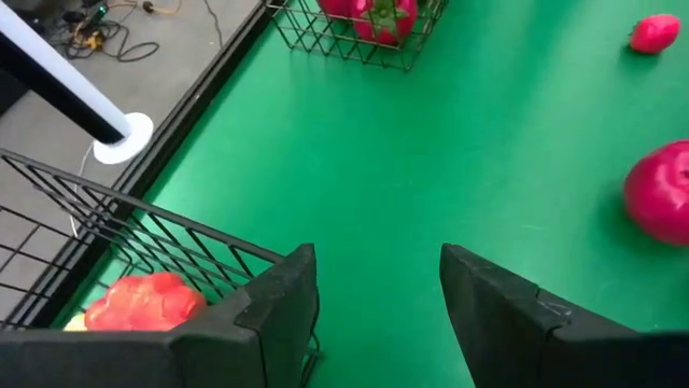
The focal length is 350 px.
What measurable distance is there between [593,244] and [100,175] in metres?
1.873

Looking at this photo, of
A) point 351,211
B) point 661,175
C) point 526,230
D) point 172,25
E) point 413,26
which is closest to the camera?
point 661,175

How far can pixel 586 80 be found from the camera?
1.076ft

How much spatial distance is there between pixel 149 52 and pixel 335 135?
7.148 feet

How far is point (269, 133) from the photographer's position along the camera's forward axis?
1.220 ft

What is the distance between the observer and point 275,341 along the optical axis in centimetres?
6.5

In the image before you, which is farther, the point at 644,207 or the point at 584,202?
the point at 584,202

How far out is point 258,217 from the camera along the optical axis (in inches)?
12.80

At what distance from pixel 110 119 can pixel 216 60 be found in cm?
147.5

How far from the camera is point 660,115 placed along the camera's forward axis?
0.296 meters

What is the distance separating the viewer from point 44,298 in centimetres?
30.4

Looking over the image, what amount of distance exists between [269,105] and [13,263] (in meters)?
1.714

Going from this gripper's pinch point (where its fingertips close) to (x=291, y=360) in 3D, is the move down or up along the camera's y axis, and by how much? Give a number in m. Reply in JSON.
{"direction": "down", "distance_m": 0.017}

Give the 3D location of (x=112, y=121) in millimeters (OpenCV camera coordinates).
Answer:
(-1071, -347, 1574)

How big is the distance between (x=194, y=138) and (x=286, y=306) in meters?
0.365

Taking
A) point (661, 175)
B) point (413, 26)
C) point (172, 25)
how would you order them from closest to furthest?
point (661, 175) < point (413, 26) < point (172, 25)

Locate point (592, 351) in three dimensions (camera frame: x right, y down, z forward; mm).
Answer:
(34, 22, 49)

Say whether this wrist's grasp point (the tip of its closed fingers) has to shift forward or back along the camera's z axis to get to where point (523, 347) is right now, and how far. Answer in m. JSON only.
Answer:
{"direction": "back", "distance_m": 0.045}

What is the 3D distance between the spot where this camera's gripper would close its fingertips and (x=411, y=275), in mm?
173

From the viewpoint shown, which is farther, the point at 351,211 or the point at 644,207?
the point at 351,211

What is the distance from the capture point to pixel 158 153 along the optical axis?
0.369 meters

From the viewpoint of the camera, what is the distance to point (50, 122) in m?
1.850

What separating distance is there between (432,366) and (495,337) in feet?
0.627

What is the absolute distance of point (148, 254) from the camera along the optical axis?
31.6 cm

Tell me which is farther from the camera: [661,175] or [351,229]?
[351,229]

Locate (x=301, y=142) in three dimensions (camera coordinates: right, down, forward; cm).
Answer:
(-4.7, -5.6, 35.7)

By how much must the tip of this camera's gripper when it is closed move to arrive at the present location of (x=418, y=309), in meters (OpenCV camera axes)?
(0.043, 0.065, 0.151)
